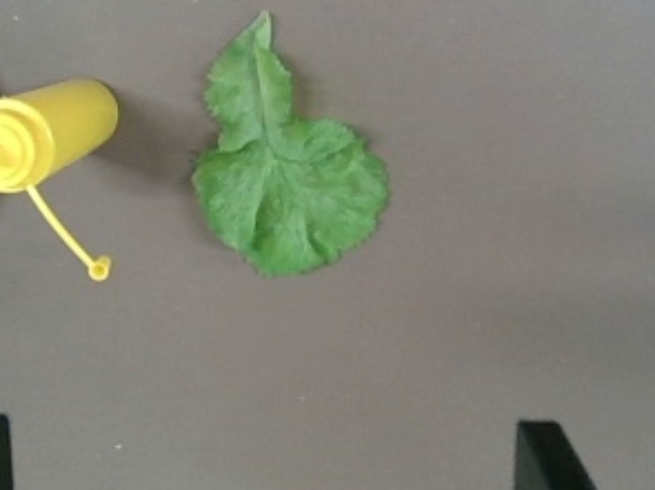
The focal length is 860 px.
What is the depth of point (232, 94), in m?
0.552
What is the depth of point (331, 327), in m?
0.585
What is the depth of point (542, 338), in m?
0.583
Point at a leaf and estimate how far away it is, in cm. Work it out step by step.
Location: (294, 191)
Edge pixels: (209, 82), (341, 252)
Size in pixels = √((341 − 209)² + (252 − 82)²) = 215 px
Real size ≈ 14.2 cm
Distance from the camera = focal length × real size ÷ size in pixels = 860 × 14.2 ÷ 215 = 56.8 cm
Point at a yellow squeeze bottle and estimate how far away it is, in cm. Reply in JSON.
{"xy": [18, 140], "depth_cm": 41.3}
